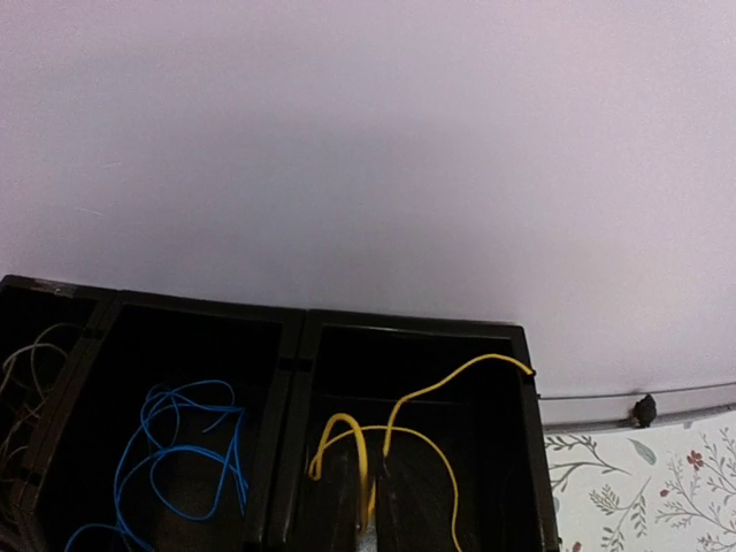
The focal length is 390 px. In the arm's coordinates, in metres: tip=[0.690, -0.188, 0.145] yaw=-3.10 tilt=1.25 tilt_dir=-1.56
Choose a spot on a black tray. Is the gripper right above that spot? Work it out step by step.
Black tray: at (361, 361)
Where the gripper would land: (349, 535)
Gap right in the picture: about 0.004 m
Gap up in the picture: about 0.091 m
Picture right, in the arm's axes = (cos(yaw), sin(yaw)) = (cos(-3.10), sin(-3.10)) = (-0.999, -0.042)
Picture up, in the arm's axes = (-sin(yaw), cos(yaw)) = (0.042, -0.999)
Move = gap right * picture right + gap up * picture up = 0.004 * (-0.999, -0.042) + 0.091 * (0.042, -0.999) = (0.000, -0.091) m
Target = tip + move = (0.690, -0.188) + (0.000, -0.091) = (0.690, -0.279) m
Length of the move = sqrt(0.000^2 + (-0.091)^2) = 0.091 m
Lined up (within 0.02 m)? 0.091 >= 0.02, so no
